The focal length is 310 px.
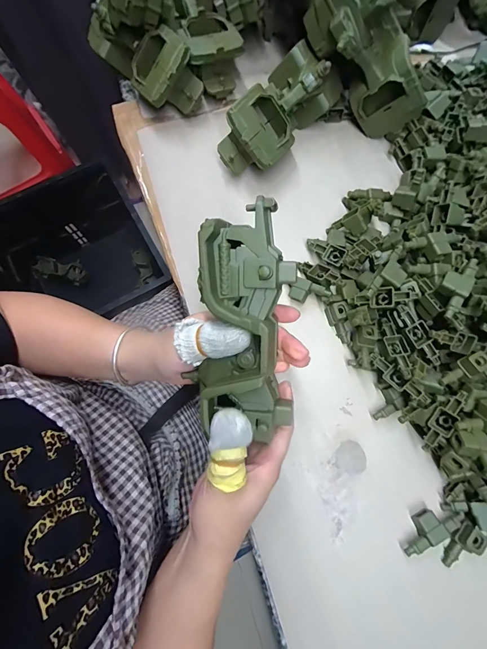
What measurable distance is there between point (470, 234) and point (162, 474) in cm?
47.4

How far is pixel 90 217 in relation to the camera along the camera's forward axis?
108.5 centimetres

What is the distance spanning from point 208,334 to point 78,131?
5.912 feet

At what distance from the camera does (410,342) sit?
321 mm

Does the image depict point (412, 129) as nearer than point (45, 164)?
Yes

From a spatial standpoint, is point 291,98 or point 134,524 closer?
point 134,524

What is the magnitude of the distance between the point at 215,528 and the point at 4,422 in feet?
0.550

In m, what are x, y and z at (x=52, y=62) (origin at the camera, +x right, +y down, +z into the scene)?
(-0.735, -1.008, 1.211)

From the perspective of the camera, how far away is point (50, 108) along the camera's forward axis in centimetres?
140.5

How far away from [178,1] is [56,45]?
1.092m

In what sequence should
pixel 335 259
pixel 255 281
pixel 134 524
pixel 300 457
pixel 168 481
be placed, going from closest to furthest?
pixel 255 281 → pixel 134 524 → pixel 300 457 → pixel 335 259 → pixel 168 481

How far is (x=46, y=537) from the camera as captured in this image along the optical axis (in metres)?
0.212

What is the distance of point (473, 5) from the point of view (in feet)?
1.547

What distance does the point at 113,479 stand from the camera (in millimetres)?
317

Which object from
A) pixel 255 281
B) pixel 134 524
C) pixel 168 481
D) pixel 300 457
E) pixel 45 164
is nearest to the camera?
pixel 255 281

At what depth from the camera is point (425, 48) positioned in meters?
0.477

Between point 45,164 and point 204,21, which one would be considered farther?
point 45,164

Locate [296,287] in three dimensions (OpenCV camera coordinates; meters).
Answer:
(0.061, -0.043, 0.362)

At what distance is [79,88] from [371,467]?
177.1 centimetres

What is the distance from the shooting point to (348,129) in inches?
17.78

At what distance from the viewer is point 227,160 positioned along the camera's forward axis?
39.3 cm

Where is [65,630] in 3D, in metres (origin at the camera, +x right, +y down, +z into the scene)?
(-0.109, 0.187, 0.191)

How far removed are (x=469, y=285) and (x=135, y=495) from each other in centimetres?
38.2
